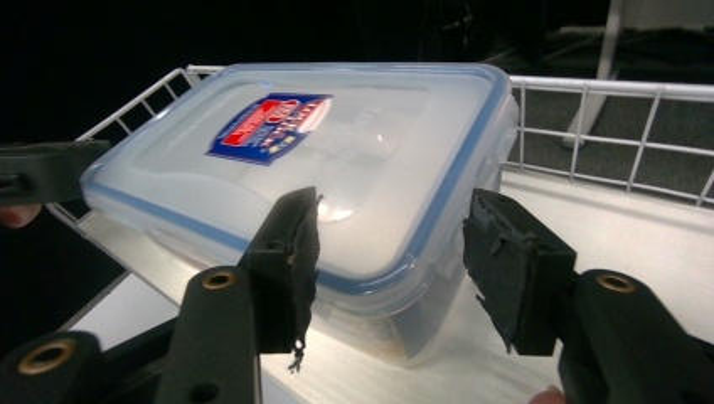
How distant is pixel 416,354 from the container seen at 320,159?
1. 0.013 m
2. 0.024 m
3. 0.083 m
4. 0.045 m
3
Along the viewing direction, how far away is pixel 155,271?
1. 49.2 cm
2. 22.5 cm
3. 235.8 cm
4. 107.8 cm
2
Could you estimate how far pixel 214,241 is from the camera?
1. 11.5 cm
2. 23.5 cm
1
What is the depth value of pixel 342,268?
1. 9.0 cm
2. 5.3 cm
1
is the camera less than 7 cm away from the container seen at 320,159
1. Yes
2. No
2
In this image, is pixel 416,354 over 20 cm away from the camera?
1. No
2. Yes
1
